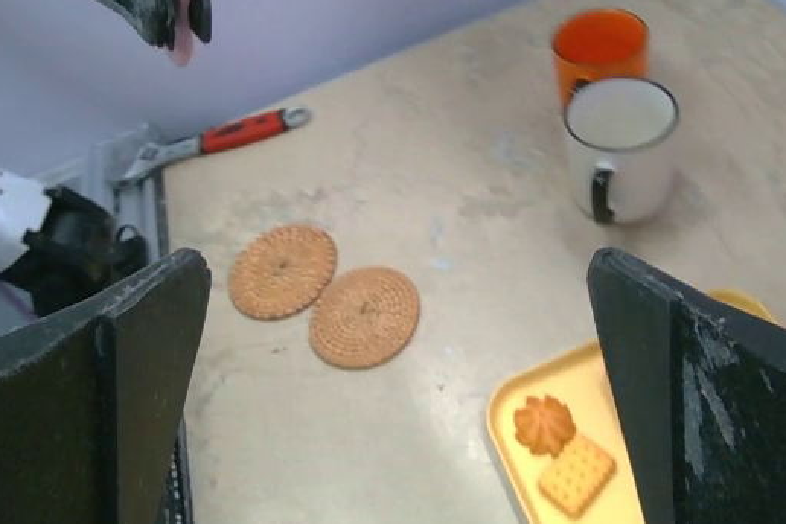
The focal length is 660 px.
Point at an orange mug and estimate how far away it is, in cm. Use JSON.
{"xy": [600, 38], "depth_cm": 65.7}
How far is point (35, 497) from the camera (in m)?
0.079
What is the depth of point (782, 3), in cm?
73.3
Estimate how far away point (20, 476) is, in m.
0.076
